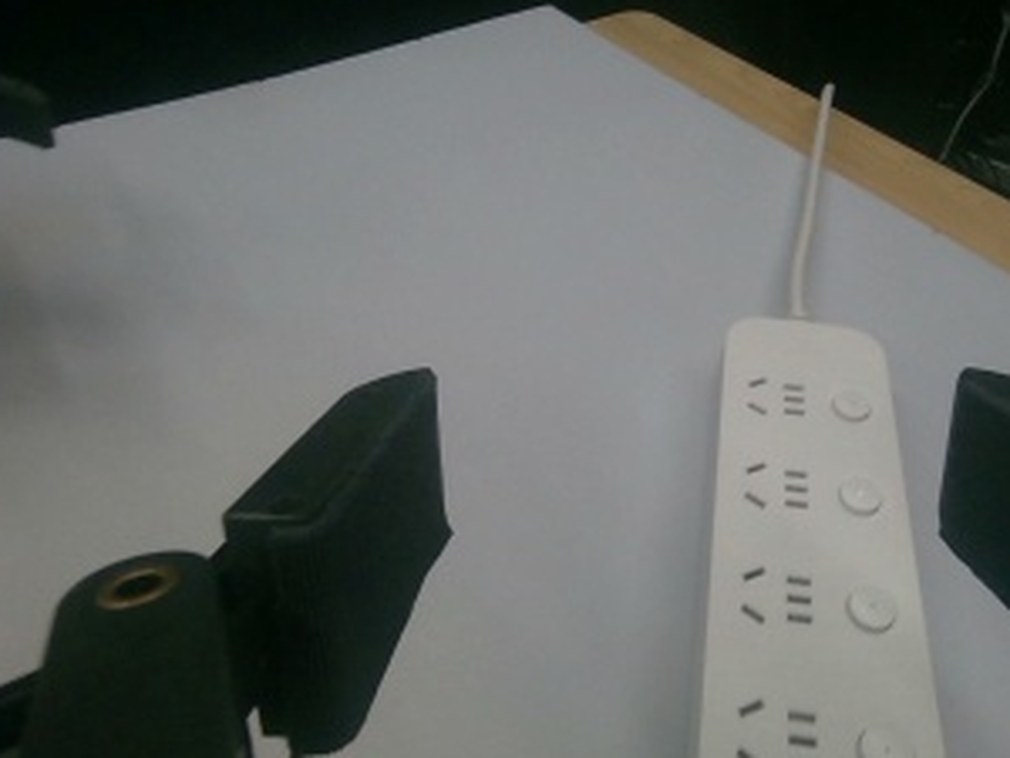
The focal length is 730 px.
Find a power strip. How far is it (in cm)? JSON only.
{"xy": [819, 678], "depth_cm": 21.0}
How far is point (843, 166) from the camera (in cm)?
50.1
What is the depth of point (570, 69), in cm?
55.3
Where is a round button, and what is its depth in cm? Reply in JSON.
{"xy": [873, 611], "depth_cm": 22.4}
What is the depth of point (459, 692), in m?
0.236
